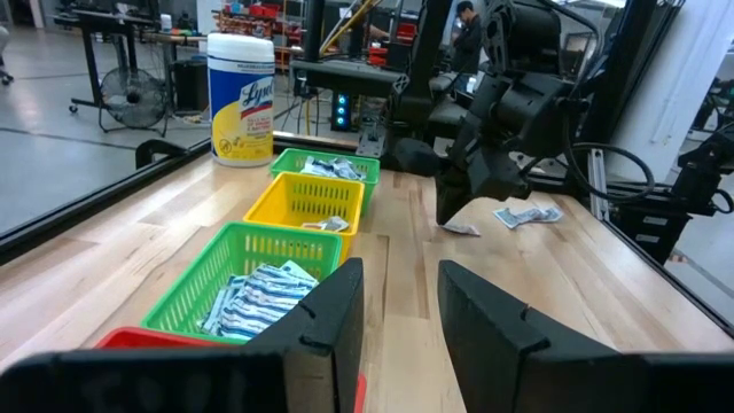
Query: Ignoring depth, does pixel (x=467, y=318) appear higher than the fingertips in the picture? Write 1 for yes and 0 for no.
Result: 0.
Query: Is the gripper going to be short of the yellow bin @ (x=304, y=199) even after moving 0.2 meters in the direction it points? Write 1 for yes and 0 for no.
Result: 1
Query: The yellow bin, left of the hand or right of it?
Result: Left.
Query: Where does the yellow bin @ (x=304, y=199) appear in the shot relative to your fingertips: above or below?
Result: Above.
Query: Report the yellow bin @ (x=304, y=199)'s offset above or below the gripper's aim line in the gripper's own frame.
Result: 0.107 meters down.
